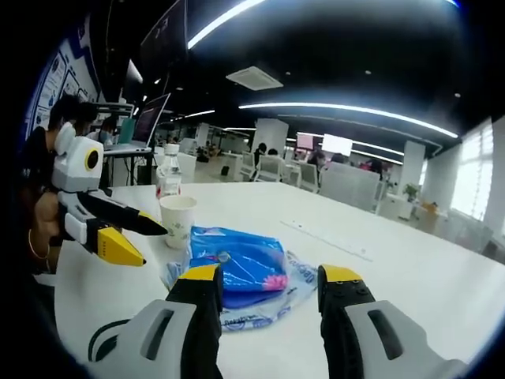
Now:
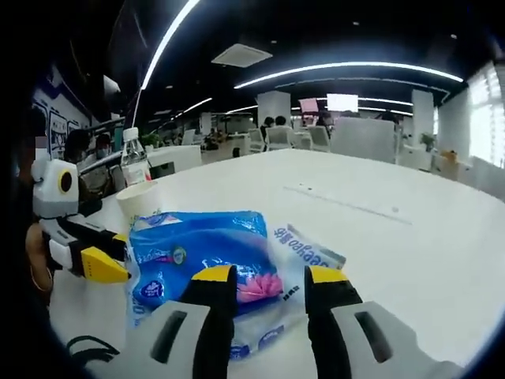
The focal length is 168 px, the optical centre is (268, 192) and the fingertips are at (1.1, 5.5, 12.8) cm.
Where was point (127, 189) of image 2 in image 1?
[166, 198]
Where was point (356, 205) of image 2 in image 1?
[333, 243]
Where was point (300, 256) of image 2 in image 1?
[297, 269]
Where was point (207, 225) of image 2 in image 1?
[245, 241]
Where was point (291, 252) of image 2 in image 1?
[291, 267]
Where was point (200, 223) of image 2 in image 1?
[240, 238]
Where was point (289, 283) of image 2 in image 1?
[290, 284]
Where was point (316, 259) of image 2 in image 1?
[307, 273]
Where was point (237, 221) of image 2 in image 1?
[266, 243]
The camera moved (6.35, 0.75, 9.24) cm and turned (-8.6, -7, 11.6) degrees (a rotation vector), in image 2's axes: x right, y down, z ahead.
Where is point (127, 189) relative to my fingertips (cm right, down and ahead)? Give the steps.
In image 1: (166, 198)
Lens distortion: too large to triangulate
Estimated depth ≈ 19.0 cm
Right of the camera ≈ -21.8 cm
Down from the camera ≈ -0.4 cm
From the fingertips = (right, down, depth) − fingertips = (-21.8, -0.4, 19.0) − (1.1, 5.5, 12.8) = (-22.9, -5.9, 6.2) cm
If I closed now, would that point be between the fingertips? no
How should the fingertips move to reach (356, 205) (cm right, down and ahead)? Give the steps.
In image 1: (333, 243)
Lens distortion: small
With the camera's turn undone = (333, 243) rotated by (8.6, 7, -11.6) degrees = (362, 202)
Shift in x = 362 − 356 = 6 px, too small to triangulate
Estimated depth ≈ 29.2 cm
Right of the camera ≈ 16.9 cm
Down from the camera ≈ 2.5 cm
From the fingertips = (right, down, depth) − fingertips = (16.9, 2.5, 29.2) − (1.1, 5.5, 12.8) = (15.8, -3.0, 16.4) cm
If I closed now, would that point be between the fingertips? no
